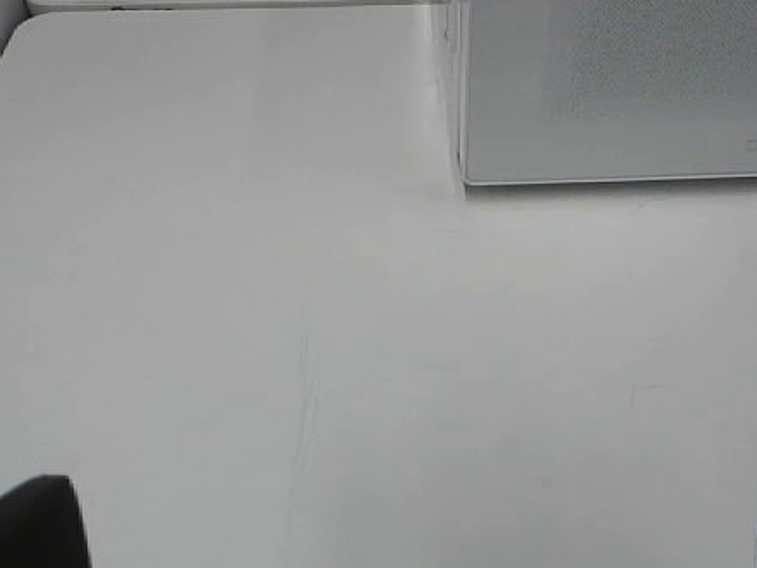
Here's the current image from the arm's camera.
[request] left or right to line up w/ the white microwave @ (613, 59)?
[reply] right
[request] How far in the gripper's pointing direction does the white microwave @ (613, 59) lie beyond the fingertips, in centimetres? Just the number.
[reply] 36.7
